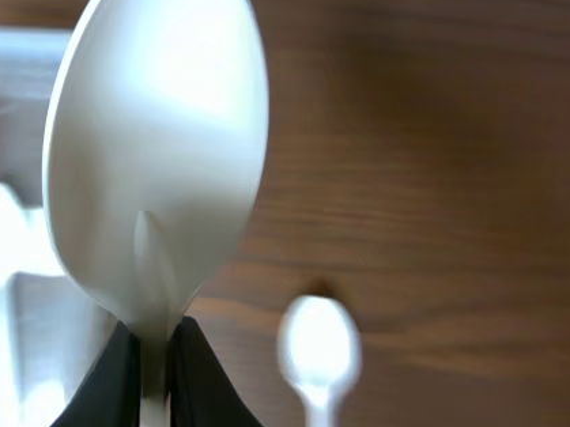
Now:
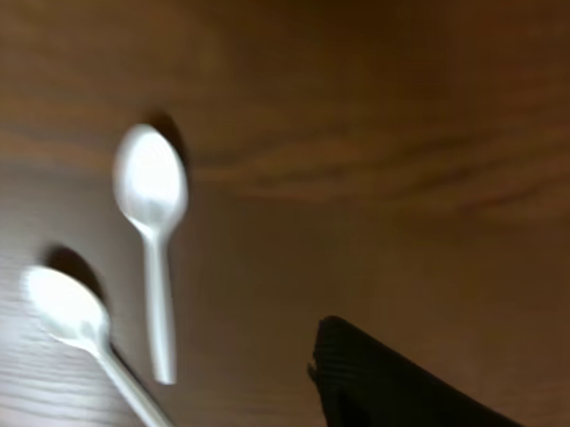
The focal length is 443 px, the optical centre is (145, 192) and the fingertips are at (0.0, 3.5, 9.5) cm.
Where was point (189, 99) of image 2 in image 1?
[358, 268]
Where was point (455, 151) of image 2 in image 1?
out of view
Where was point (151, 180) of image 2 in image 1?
[318, 346]
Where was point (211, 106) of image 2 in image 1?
[380, 274]
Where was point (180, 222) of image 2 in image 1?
[352, 388]
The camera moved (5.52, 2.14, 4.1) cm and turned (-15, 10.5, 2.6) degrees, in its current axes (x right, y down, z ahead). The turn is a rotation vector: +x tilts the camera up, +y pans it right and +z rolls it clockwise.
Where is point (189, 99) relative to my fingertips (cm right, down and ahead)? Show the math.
In image 1: (358, 268)
Lens distortion: small
Without the rotation = (358, 268) rotated by (15, -10.5, -2.6) degrees = (264, 142)
Shift in x = 264 - 189 = 75 px
Pixels from centre = 264 - 145 = 119 px
Depth = (focal length * move right - pixels from centre * move ahead) / shift = (443 * 5.52 - 119 * 4.1) / 75 = (2445.36 - 487.9) / 75 = 1957.46 / 75 = 26.1 cm
Right of the camera = (x - centre x) * depth / focal length = (189 - 145) * 26.1 / 443 = 2.6 cm
Down from the camera = (y - centre y) * depth / focal length = (99 - 192) * 26.1 / 443 = -5.5 cm
Offset = (right, down, depth) - fingertips = (2.6, -5.5, 26.1) - (0.0, 3.5, 9.5) = (2.6, -9.0, 16.6) cm
If I closed now, would that point be between the fingertips? no
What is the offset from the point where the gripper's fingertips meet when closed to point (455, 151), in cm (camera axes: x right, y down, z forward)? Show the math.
In image 1: out of view, so can't triangulate
Estimated depth ~ 26.4 cm
Right of the camera ~ 18.7 cm
Down from the camera ~ -2.5 cm
Offset = (right, down, depth) - fingertips = (18.7, -2.5, 26.4) - (0.0, 3.5, 9.5) = (18.7, -6.0, 16.9) cm
If I closed now, would that point be between the fingertips? no
